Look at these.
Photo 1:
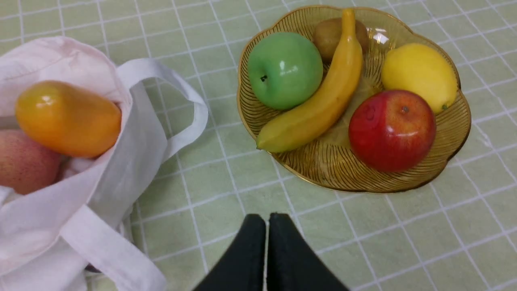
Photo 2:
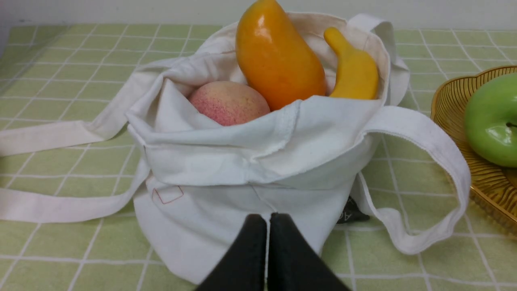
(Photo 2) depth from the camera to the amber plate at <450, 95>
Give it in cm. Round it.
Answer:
It's 36 cm away.
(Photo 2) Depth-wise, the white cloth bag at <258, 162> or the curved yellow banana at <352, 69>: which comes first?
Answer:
The white cloth bag is closer to the camera.
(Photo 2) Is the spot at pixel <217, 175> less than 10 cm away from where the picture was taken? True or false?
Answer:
false
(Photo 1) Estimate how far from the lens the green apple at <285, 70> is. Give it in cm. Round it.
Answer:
Maybe 36 cm.
